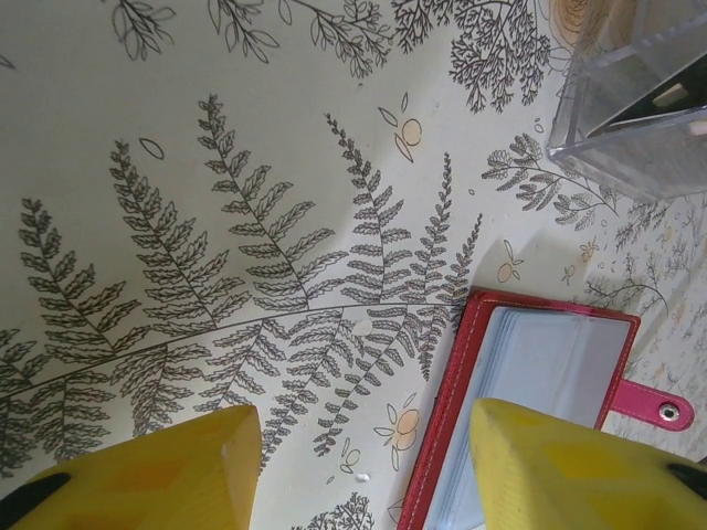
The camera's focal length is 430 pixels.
### Is it a move to the right to line the TCP up with the wallet? Reply YES or NO.
YES

### how far ahead along the gripper direction is the wallet
Give it in cm. A rough figure will do. Tell me briefly.
About 8 cm.

### Am I to the right of the red card holder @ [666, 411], meaning I should slide left? Reply YES or NO.
NO

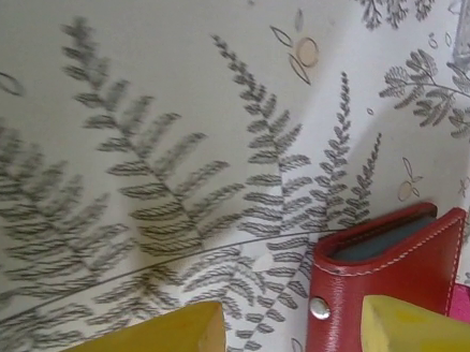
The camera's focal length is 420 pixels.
### Is it a move to the right to line the TCP up with the card holder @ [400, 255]? Reply YES or NO.
YES

### how far ahead along the gripper direction is the card holder
Give it in cm. A rough figure will do. Tell me briefly.
About 3 cm.

